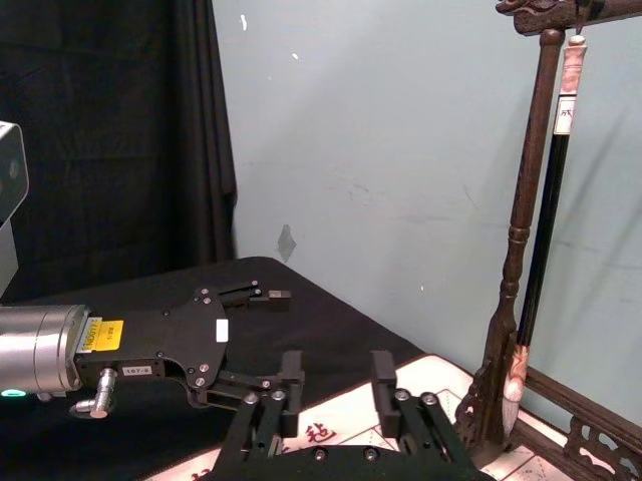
(1) Which is closest to the camera between the spot at pixel (454, 210) and the tall wooden brush rack @ (519, 250)?
[A] the tall wooden brush rack @ (519, 250)
[B] the spot at pixel (454, 210)
Solution: [A]
(2) Is the spot at pixel (295, 108) farther from the camera than the spot at pixel (152, 100), or is it the other way around?
[A] the spot at pixel (295, 108)
[B] the spot at pixel (152, 100)
Solution: [B]
(3) Check: the spot at pixel (477, 398) nearer than 24 in to camera?
[A] No
[B] Yes
Solution: [B]
